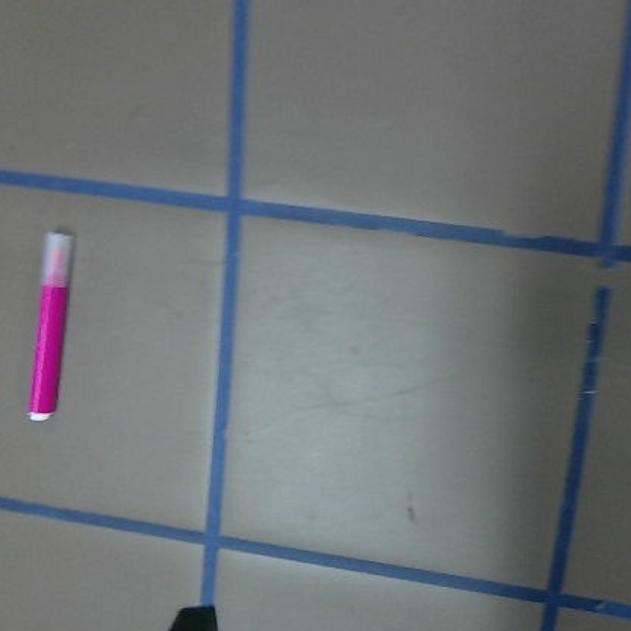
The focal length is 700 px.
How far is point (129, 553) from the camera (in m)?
0.518
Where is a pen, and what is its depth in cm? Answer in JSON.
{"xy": [58, 248], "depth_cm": 47.7}
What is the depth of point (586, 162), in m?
0.435
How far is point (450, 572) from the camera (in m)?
0.492
